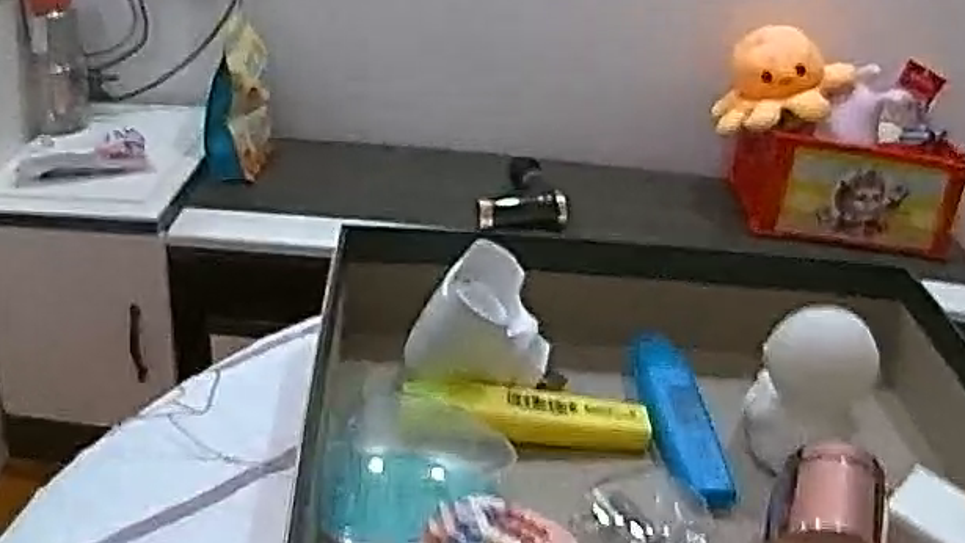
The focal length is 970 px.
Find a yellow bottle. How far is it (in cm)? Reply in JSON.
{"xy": [528, 415], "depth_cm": 38.8}
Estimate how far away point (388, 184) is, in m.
1.394
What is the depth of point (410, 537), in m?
0.340
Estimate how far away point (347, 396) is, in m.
0.410
